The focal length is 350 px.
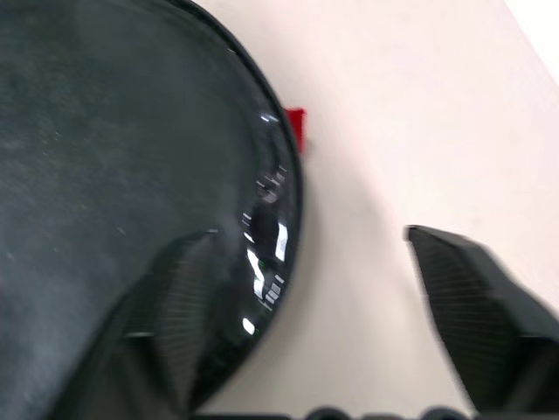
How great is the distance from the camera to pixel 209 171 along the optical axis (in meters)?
0.13

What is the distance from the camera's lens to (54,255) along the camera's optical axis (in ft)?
0.37

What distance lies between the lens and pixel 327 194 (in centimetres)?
14.7

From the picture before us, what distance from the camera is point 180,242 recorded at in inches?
3.40

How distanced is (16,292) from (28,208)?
0.03 m

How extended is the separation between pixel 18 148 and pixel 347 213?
0.425ft

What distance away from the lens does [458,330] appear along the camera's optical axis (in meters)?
0.08

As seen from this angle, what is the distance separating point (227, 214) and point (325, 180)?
1.90 inches

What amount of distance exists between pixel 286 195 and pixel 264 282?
32 millimetres

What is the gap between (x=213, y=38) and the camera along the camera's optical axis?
14.6 centimetres

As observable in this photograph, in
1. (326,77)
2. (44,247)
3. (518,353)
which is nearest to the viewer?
(518,353)

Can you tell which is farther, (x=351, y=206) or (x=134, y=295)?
(x=351, y=206)

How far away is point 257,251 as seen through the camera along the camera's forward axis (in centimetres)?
12.1

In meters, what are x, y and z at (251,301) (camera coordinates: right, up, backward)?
(-0.008, -0.030, -0.115)

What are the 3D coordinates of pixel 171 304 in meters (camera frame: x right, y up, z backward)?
(-0.021, -0.019, -0.069)

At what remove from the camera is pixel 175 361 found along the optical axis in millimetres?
70

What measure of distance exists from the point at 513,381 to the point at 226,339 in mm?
75

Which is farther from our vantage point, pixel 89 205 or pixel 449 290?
pixel 89 205

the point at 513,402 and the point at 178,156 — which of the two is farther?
the point at 178,156

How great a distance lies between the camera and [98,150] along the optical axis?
0.13 m

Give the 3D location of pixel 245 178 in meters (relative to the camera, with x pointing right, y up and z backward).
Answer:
(-0.011, 0.012, -0.129)

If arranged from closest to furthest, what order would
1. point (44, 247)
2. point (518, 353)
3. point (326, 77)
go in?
point (518, 353) < point (44, 247) < point (326, 77)
